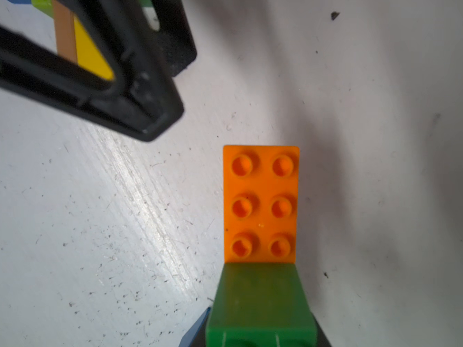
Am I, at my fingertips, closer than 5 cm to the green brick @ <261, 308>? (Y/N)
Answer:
Y.
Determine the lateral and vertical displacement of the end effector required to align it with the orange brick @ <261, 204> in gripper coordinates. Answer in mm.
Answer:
Right by 1 mm / up by 42 mm.
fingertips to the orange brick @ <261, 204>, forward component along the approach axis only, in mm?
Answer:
17 mm.
